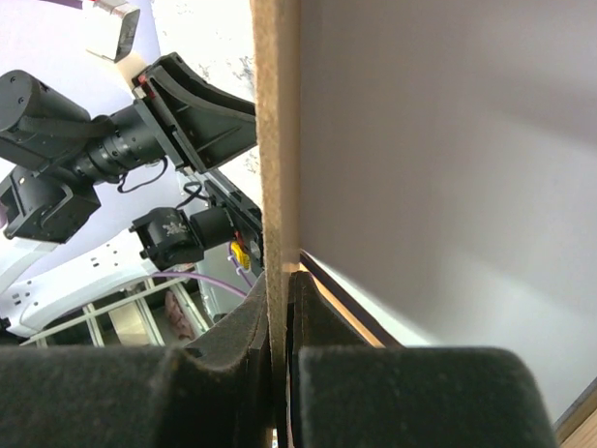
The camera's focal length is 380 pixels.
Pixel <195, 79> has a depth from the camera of 0.37 m.
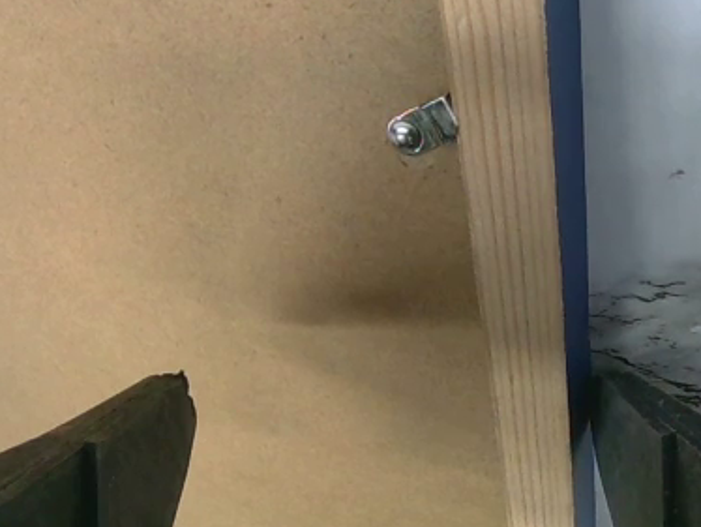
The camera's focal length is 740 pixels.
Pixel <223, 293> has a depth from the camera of 0.18 m.
